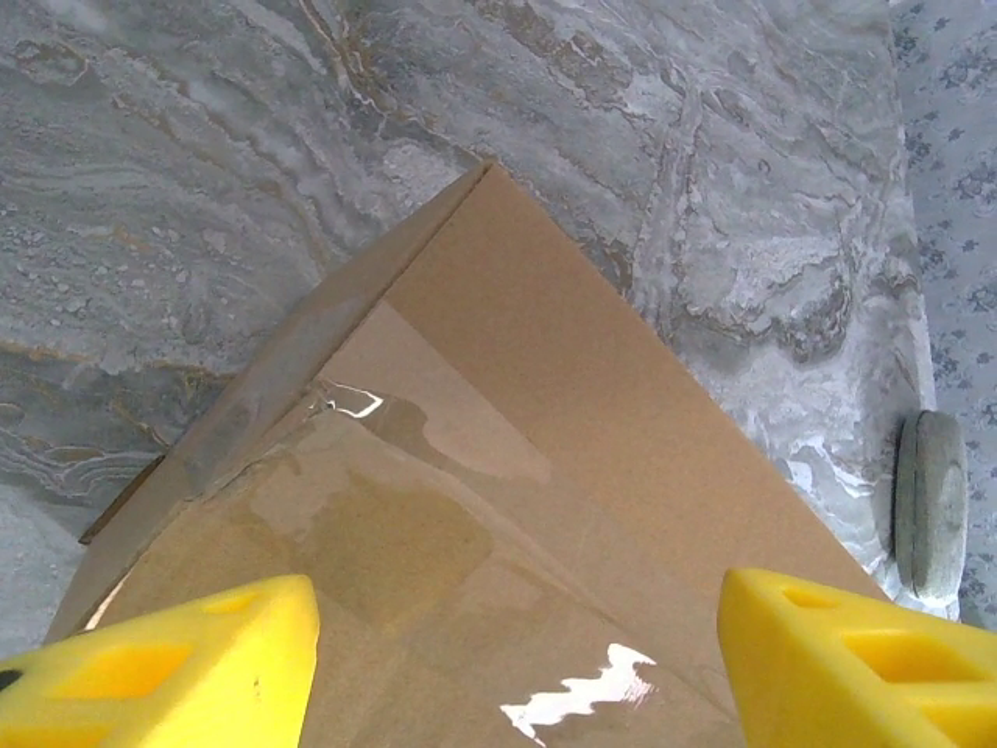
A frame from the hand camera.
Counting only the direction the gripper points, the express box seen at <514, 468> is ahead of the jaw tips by 3.7 centimetres.
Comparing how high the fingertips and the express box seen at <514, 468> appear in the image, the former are lower.
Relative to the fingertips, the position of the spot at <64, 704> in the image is lower.
